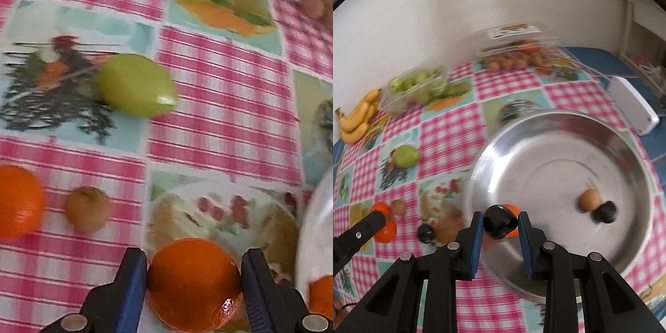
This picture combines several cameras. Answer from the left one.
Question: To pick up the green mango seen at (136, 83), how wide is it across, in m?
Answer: It measures about 0.039 metres.

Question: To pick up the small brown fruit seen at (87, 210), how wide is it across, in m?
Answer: It measures about 0.026 metres.

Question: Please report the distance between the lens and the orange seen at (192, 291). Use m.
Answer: Approximately 0.113 metres.

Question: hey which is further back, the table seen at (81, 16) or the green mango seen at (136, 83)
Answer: The table is deeper.

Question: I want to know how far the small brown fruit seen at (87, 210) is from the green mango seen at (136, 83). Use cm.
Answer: The distance is about 8.2 centimetres.

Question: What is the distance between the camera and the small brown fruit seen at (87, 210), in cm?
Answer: The depth is 17.7 centimetres.

